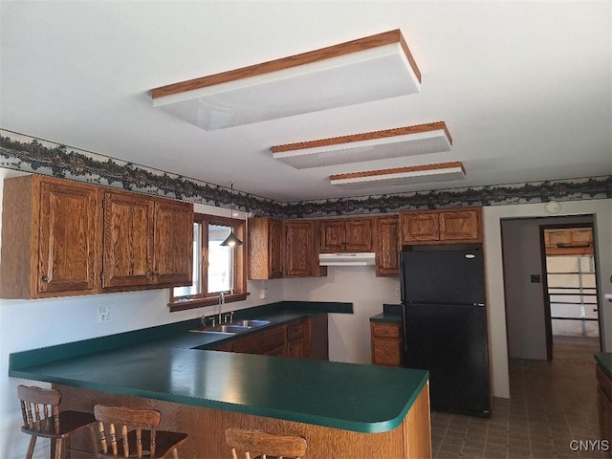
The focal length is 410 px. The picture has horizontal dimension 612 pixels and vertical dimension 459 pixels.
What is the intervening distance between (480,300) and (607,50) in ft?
9.46

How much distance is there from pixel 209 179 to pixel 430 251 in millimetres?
2425

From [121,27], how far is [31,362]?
2.22 m

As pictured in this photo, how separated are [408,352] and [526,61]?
3.29m

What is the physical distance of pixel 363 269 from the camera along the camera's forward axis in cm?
535

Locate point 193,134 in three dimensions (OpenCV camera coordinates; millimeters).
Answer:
(-733, -621, 2650)

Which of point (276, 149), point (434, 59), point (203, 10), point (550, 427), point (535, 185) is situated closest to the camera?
point (203, 10)

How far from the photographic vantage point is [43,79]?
6.13 ft

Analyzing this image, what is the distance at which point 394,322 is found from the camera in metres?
4.55

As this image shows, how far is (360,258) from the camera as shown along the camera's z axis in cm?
500

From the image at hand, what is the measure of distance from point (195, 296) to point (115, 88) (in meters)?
2.59

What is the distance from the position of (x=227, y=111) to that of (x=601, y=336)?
4.54m

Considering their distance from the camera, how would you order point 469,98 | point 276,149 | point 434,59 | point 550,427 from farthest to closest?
1. point 550,427
2. point 276,149
3. point 469,98
4. point 434,59

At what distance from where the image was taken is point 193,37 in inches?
60.1

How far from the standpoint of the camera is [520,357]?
6473 millimetres

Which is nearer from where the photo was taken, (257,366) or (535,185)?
(257,366)

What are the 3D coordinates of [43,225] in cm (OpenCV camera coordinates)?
(-155, -3, 240)

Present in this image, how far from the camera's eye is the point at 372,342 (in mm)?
4660

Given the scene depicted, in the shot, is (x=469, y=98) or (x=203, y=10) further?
(x=469, y=98)

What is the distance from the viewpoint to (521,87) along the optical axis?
6.63ft

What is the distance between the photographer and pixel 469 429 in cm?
374

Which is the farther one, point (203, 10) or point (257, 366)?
point (257, 366)

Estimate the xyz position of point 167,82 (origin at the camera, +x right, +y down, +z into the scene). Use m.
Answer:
(-0.65, -0.69, 1.90)
